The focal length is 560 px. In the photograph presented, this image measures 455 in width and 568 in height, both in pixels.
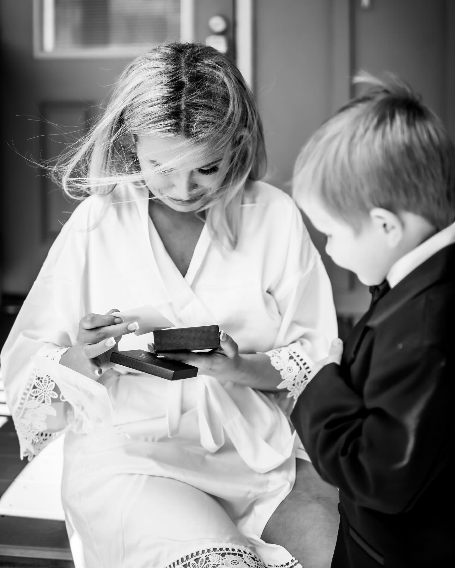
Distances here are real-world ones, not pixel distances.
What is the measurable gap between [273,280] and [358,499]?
68 cm

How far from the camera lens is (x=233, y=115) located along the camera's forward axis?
1.21 m

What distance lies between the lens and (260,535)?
1.13 m

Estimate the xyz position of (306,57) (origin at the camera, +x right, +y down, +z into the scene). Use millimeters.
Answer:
(345, -998, 2473)

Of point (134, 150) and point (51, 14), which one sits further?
point (51, 14)

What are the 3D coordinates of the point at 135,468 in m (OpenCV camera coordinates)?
(-0.18, 0.37, 1.12)

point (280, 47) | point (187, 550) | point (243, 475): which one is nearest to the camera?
point (187, 550)

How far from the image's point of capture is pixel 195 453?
121cm

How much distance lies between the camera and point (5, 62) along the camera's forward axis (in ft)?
9.08

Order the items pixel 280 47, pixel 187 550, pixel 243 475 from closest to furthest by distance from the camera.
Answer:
pixel 187 550 < pixel 243 475 < pixel 280 47

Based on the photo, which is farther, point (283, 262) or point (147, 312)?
point (283, 262)

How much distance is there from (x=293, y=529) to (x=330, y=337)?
1.52ft

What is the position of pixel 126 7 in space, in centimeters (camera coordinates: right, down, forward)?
(-48, -133, 270)

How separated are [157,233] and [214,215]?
14cm

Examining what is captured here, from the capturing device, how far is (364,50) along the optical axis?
244 centimetres

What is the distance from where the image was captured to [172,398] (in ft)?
4.00

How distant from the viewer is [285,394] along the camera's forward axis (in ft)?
4.58

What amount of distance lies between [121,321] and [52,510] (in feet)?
2.41

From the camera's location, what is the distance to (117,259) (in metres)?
1.31

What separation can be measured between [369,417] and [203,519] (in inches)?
17.7

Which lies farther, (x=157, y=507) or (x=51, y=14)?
(x=51, y=14)

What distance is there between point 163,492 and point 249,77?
1.97 meters

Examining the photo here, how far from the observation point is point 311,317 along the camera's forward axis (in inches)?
54.7
